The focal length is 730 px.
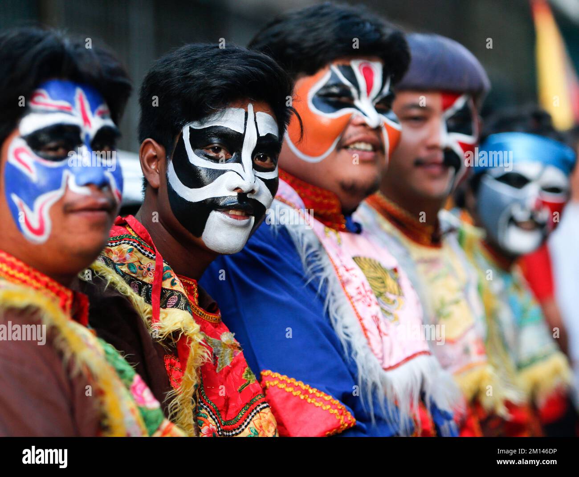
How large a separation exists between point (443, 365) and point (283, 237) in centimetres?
109

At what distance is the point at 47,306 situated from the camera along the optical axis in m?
1.51

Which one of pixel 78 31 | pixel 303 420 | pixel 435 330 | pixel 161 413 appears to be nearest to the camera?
pixel 161 413

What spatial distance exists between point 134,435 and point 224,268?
0.96 meters

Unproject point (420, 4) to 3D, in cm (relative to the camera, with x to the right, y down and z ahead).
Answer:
(165, -294, 916)

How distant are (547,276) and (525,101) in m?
6.60

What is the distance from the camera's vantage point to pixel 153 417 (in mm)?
1673

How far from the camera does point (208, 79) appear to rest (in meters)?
2.10

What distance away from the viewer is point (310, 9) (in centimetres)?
284

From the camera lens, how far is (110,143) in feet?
5.58

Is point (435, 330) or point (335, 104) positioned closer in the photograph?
point (335, 104)

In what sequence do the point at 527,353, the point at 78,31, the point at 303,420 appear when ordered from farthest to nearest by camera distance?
1. the point at 78,31
2. the point at 527,353
3. the point at 303,420

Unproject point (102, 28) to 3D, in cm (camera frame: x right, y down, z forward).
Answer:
(-142, -159, 552)

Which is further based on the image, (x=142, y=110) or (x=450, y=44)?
(x=450, y=44)

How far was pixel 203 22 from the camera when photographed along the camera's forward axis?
6535mm

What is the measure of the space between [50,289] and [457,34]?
9.15m

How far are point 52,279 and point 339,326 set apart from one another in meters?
1.15

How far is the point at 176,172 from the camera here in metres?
2.14

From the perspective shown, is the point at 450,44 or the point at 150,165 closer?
the point at 150,165

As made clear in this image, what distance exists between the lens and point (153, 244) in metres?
2.12

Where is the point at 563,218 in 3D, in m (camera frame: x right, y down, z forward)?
(1.80, -0.13, 4.80)

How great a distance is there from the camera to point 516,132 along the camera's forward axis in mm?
4137

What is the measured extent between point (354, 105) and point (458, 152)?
890 millimetres
